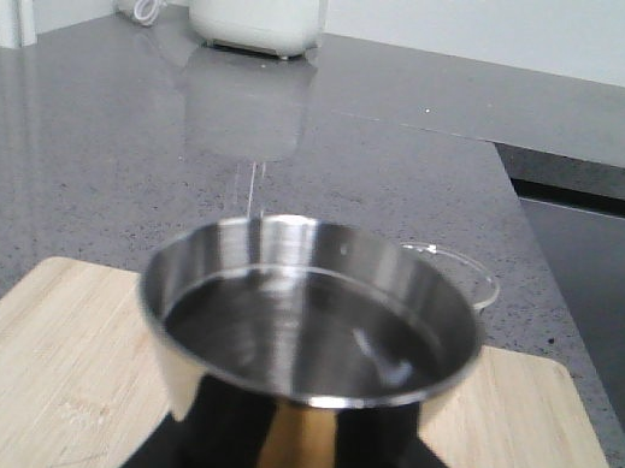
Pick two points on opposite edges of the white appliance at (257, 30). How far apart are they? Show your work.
True span ~ 20.1 cm
Edges: (193, 30), (322, 30)
Span in pixels = 322 - 193 = 129 px
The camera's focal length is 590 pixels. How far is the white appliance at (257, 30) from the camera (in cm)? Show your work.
Distance = focal length * true span / span in pixels = 590 * 20.1 / 129 = 91.9 cm
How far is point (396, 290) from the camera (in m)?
0.104
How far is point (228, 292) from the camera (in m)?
0.106
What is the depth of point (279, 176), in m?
0.521
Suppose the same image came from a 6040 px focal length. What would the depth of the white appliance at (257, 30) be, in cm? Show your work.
Distance = focal length * true span / span in pixels = 6040 * 20.1 / 129 = 941.1 cm
